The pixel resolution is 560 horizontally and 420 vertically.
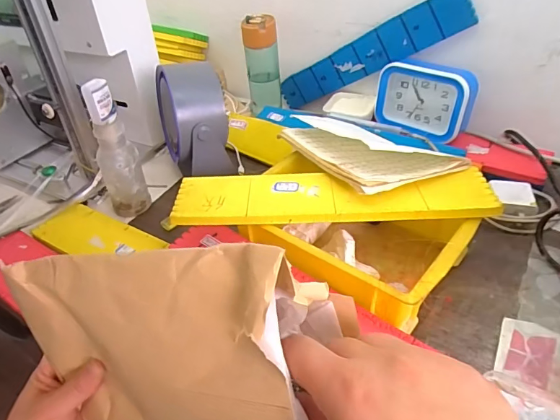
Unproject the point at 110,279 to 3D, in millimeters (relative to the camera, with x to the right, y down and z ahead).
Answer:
(-105, 43, 243)

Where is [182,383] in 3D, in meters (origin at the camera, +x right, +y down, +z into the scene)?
(-0.057, 0.101, 0.233)

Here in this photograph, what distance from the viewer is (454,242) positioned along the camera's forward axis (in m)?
0.42

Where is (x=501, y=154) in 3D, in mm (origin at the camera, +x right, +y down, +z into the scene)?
(318, -80, 622)

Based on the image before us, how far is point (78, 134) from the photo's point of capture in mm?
583

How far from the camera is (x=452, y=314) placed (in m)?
0.44

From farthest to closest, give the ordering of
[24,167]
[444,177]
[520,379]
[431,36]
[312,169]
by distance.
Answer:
[24,167], [431,36], [312,169], [444,177], [520,379]

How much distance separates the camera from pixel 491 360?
400mm

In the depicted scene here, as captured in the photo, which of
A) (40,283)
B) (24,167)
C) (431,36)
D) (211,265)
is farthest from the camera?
(24,167)

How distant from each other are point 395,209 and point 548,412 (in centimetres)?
21.2

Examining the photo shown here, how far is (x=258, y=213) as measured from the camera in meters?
0.45

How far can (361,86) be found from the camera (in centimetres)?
72.9

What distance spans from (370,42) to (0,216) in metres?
0.65

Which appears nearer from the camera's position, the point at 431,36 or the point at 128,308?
the point at 128,308

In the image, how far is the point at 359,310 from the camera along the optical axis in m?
0.41

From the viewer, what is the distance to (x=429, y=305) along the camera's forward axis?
0.45 metres

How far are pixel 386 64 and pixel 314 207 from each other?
32.9 cm

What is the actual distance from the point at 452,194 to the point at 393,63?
0.28 meters

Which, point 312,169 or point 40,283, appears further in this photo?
point 312,169

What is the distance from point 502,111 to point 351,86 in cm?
23.9

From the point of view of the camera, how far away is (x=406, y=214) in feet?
1.44

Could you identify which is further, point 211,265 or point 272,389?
point 211,265

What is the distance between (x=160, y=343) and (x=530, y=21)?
608 mm
